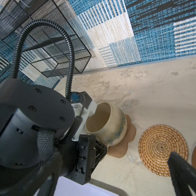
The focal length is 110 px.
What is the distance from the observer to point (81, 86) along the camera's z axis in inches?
24.62

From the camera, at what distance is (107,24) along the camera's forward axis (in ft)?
1.477

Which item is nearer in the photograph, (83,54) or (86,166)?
(86,166)

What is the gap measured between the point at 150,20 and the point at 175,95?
0.851 ft

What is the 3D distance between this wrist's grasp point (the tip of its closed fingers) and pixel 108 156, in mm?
238

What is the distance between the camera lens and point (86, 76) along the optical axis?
0.665 m

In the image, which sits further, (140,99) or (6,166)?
(140,99)

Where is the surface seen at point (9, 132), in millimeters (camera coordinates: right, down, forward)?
(-72, 27, 105)

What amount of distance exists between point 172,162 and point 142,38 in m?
0.449

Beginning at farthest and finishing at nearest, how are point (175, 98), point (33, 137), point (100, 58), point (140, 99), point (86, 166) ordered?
point (100, 58) → point (140, 99) → point (175, 98) → point (86, 166) → point (33, 137)

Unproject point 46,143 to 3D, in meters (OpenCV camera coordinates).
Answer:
(-0.042, 0.036, 0.101)

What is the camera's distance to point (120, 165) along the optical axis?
274mm

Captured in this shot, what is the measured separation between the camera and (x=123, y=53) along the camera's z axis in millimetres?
512

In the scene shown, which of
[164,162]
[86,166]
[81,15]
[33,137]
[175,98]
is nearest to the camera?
[33,137]

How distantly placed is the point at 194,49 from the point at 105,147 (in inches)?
17.26

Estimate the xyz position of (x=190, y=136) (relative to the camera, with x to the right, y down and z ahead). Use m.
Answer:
(0.208, 0.083, 0.220)

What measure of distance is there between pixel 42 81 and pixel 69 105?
78.1 cm

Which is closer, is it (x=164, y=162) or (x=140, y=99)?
(x=164, y=162)

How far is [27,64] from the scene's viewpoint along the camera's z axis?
0.770 m

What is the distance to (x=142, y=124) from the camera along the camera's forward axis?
0.990 ft

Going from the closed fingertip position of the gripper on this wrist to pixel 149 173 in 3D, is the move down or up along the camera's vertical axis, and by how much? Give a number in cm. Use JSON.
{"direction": "down", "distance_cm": 10.7}

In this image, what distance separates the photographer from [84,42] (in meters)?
0.580

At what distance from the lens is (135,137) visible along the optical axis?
293 mm

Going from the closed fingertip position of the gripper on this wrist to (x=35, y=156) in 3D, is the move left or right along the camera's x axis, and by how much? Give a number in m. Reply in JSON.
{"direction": "left", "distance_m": 0.071}

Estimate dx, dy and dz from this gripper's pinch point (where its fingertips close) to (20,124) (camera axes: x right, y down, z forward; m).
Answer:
(-0.075, -0.029, 0.006)

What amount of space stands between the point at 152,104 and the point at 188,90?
0.105 m
